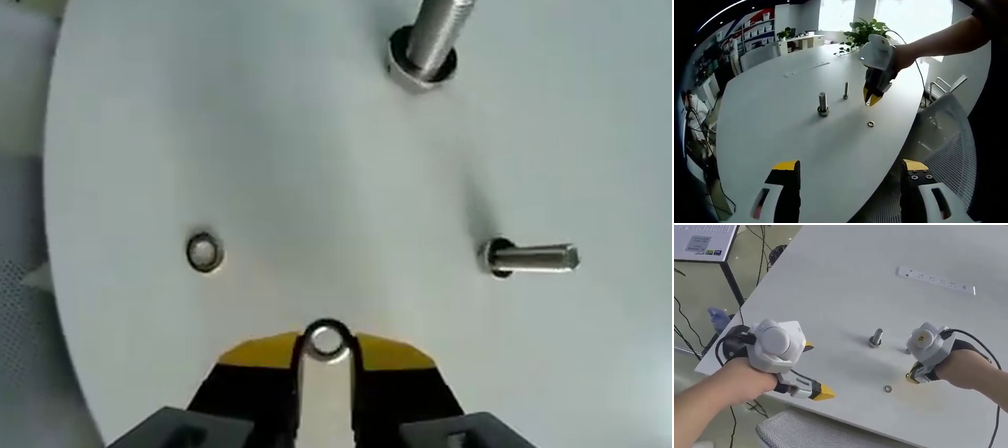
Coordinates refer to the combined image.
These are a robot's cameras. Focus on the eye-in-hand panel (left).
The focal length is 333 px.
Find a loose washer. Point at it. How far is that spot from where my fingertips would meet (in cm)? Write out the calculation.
Where the fingertips would meet: pixel (323, 344), depth ≈ 12.5 cm
Loose washer: pixel (204, 252), depth ≈ 14.4 cm
Forward = object depth - fingertip depth = 14.4 - 12.5 = 1.9 cm
Right of the fingertips ≈ -5.4 cm
Down from the fingertips ≈ -3.5 cm
Total distance = √(forward² + right² + down²) = √(1.9² + (-5.4)² + (-3.5)²) = 6.7 cm
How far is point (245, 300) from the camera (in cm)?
13.9
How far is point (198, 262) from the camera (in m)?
0.143
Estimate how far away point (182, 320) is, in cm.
13.8
